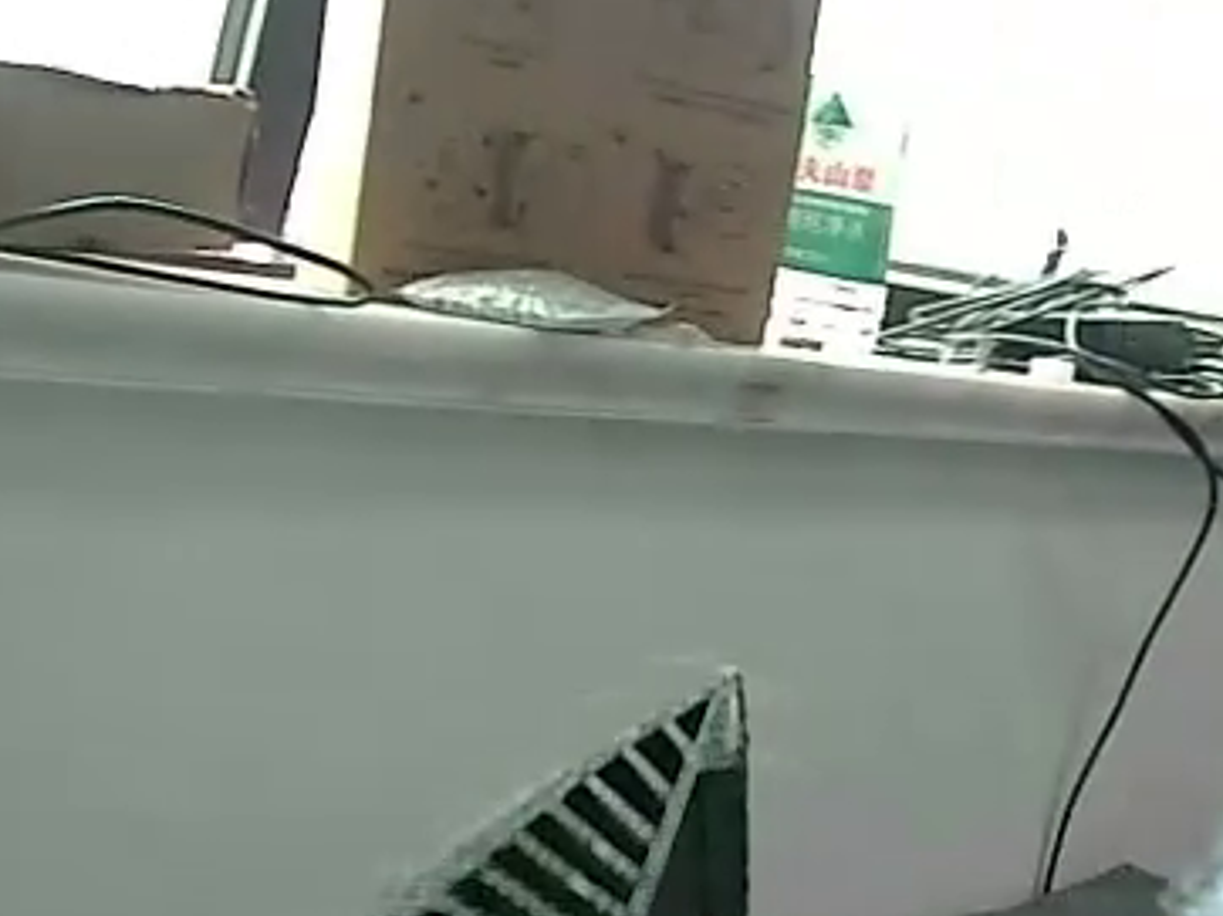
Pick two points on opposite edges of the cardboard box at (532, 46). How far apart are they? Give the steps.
Real span ≈ 18.9 cm
Endpoints: (329, 10), (805, 95)
Span in pixels = sqrt((805 - 329)^2 + (95 - 10)^2) = 484 px
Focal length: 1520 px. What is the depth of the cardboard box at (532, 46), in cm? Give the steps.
Distance = focal length * real span / span in pixels = 1520 * 18.9 / 484 = 59.4 cm
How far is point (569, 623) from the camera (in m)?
0.58
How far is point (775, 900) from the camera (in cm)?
67.4
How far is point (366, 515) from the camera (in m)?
0.52
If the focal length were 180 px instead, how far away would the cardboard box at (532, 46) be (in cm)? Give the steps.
Distance = focal length * real span / span in pixels = 180 * 18.9 / 484 = 7.0 cm
